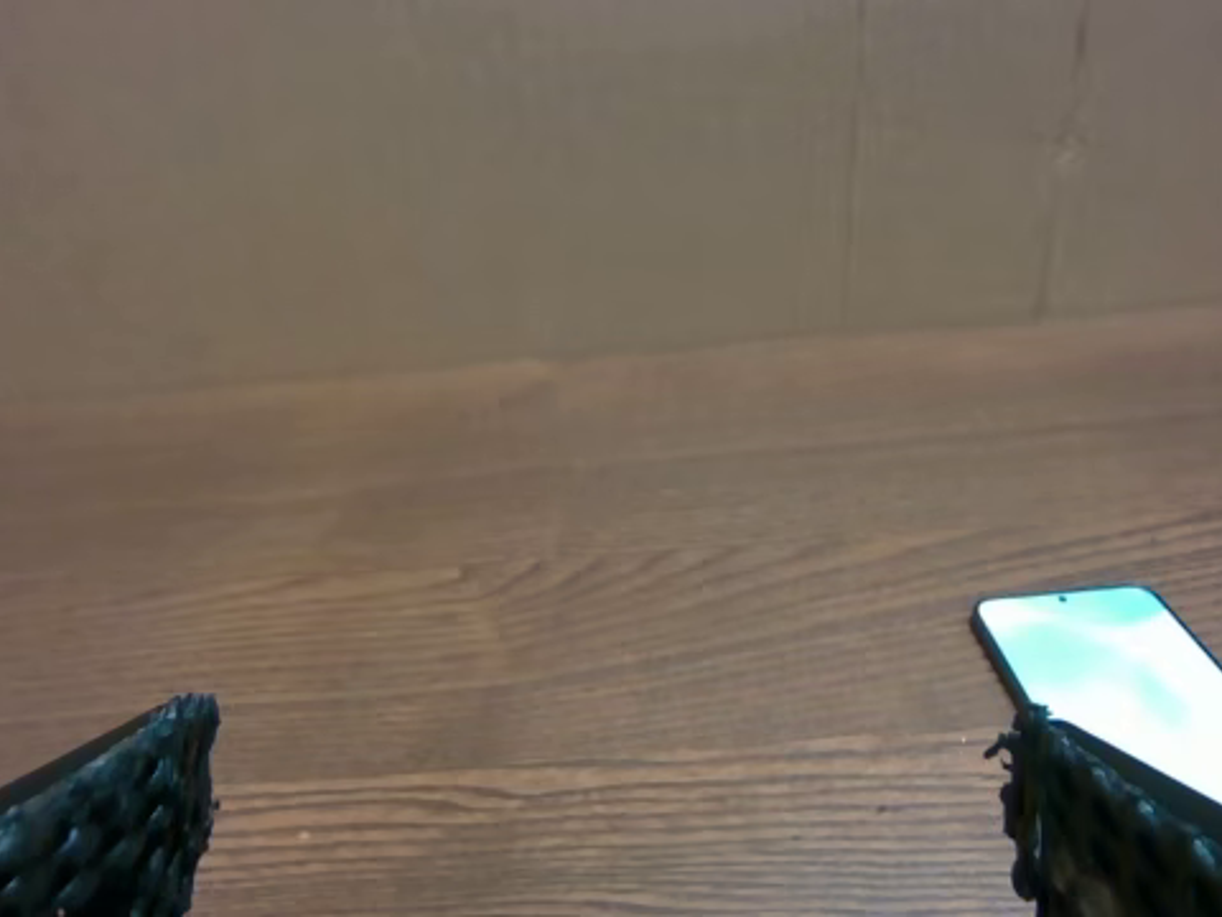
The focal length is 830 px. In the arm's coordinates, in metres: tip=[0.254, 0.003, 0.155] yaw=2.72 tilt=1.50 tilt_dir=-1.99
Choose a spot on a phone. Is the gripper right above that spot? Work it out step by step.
Phone: pixel (1098, 653)
Where the gripper would land: below the picture
Error right in the picture ≈ 0.170 m
Error up in the picture ≈ 0.167 m
Picture right, in the arm's axes = (cos(yaw), sin(yaw)) = (cos(2.72), sin(2.72)) = (-0.912, 0.409)
Picture up, in the arm's axes = (-sin(yaw), cos(yaw)) = (-0.409, -0.912)
Move = error right · picture right + error up · picture up = 0.170 · (-0.912, 0.409) + 0.167 · (-0.409, -0.912) = (-0.223, -0.083) m
Goal = tip + move = (0.254, 0.003) + (-0.223, -0.083) = (0.031, -0.080) m
Distance to move = √((-0.223)² + (-0.083)²) = 0.238 m
Lined up (within 0.02 m)? 0.238 ≥ 0.02, so no
